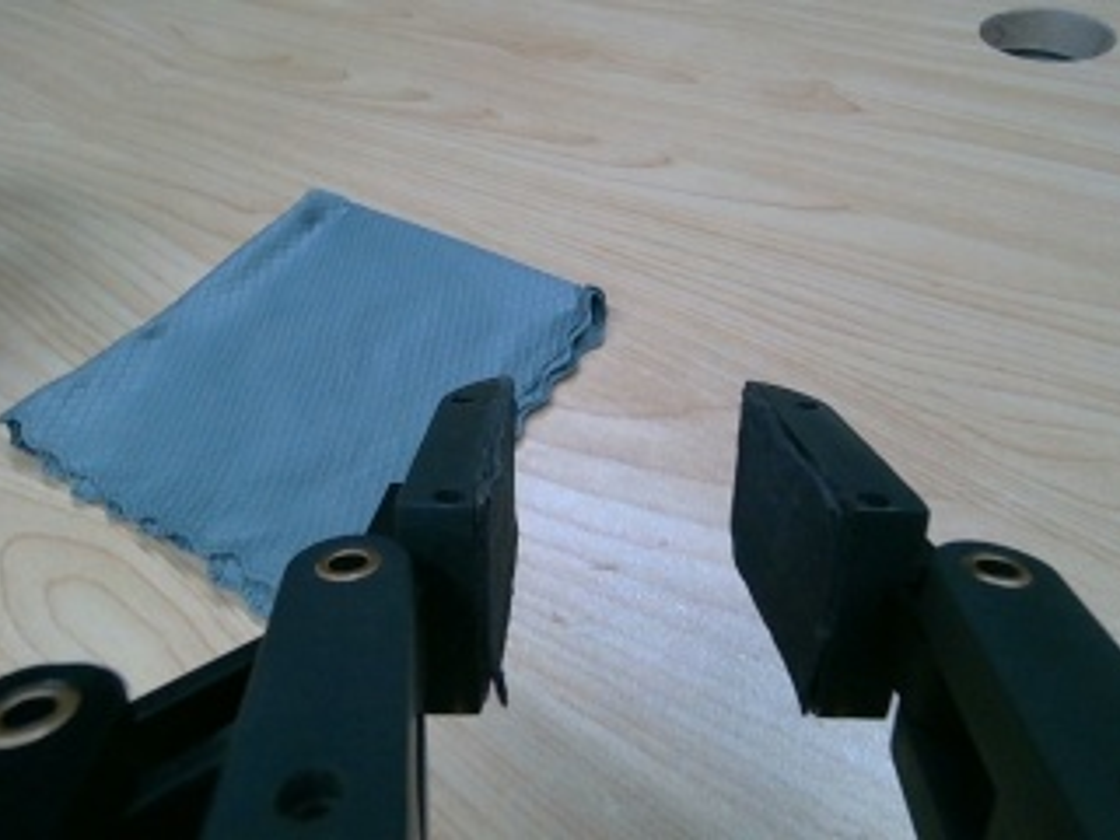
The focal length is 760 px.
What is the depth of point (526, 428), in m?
0.20
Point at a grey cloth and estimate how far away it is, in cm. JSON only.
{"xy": [236, 428], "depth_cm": 20.6}
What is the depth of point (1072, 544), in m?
0.16
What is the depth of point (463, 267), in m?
0.24
